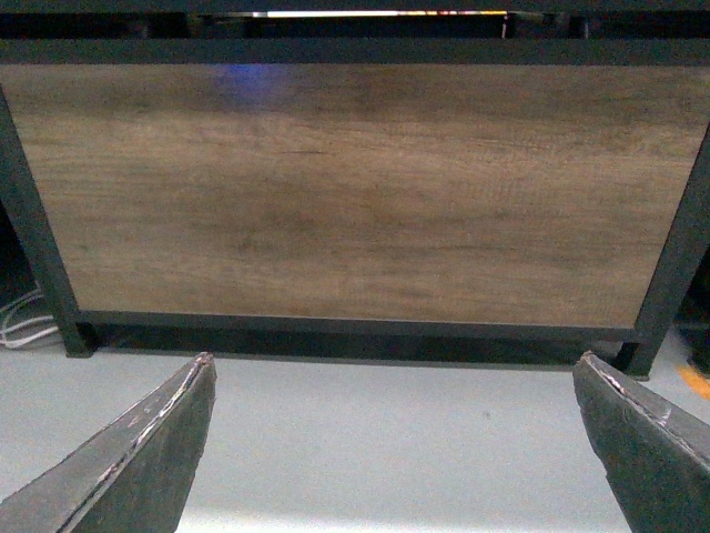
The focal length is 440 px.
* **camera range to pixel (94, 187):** 643 mm
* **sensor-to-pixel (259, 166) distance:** 614 mm
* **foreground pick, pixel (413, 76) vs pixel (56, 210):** Pixel (413, 76)
